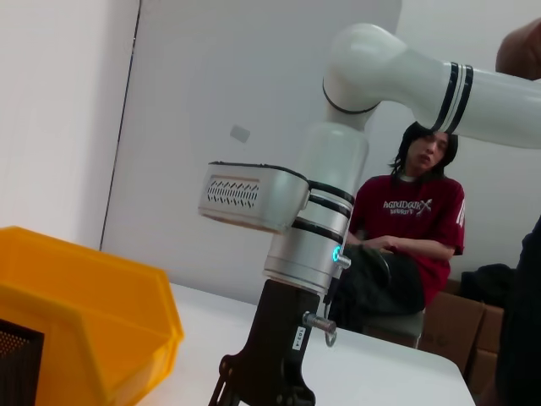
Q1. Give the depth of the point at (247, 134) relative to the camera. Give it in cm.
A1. 79.3

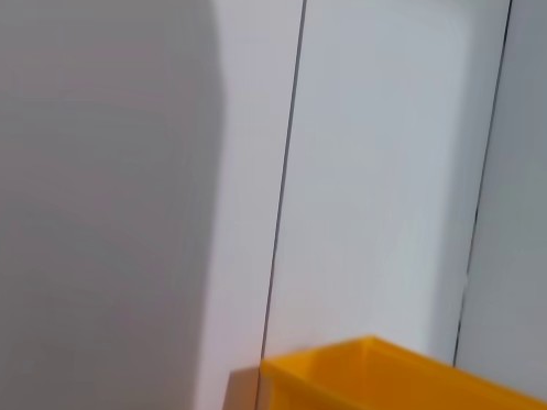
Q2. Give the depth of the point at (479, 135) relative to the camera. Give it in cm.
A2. 78.9

